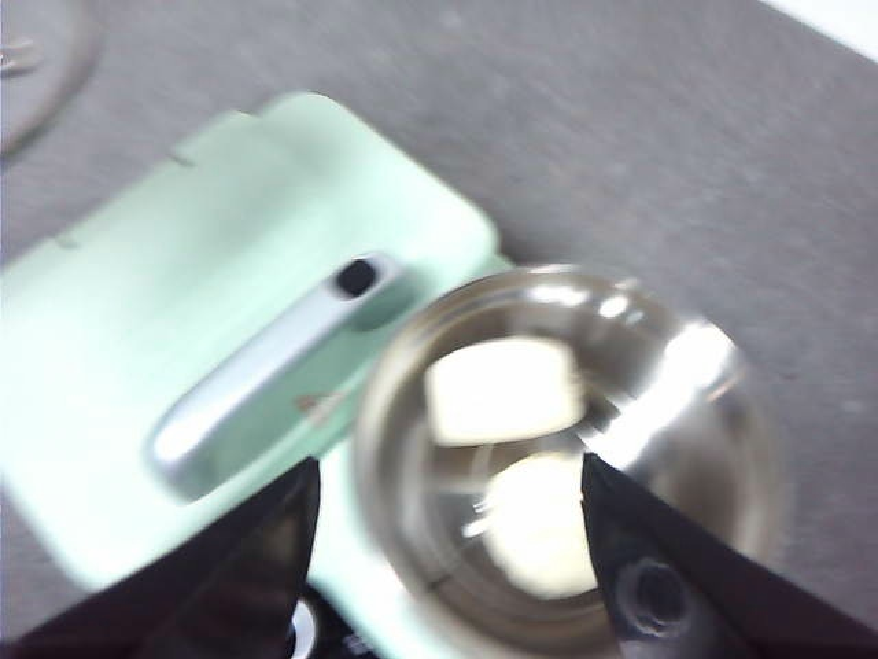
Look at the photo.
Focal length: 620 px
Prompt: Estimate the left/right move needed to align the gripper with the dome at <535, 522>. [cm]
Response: Around 3.1 cm right.

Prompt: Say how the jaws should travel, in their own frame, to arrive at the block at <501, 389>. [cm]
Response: In the gripper's own frame, the offset from the fingertips to the block at <501, 389> is 2.0 cm right, 4.0 cm down and 11.7 cm forward.

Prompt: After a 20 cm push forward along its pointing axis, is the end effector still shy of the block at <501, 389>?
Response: no

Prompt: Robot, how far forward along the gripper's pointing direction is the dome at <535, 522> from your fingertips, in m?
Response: About 0.084 m, forward only.

